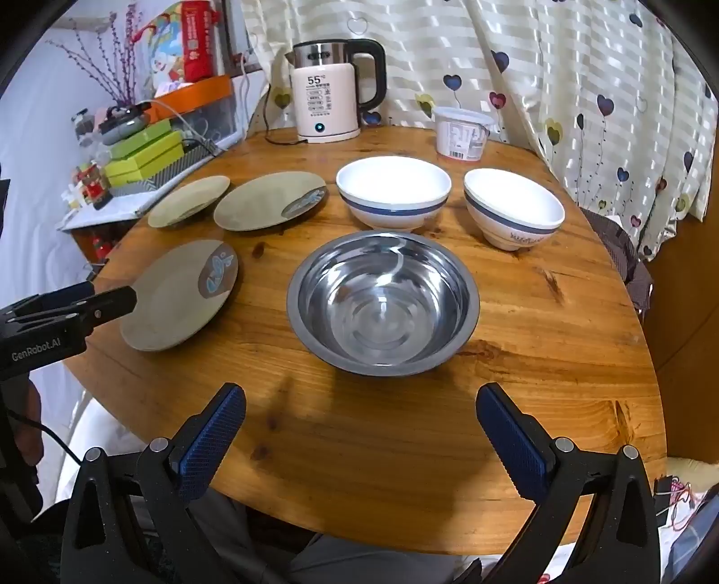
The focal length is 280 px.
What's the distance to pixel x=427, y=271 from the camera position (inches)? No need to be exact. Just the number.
8
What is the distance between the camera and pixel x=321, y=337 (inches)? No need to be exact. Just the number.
7
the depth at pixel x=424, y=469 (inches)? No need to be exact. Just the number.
6
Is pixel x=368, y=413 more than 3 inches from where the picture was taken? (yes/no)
Yes
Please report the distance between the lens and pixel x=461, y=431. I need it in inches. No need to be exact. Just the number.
6
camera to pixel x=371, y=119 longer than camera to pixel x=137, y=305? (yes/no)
Yes
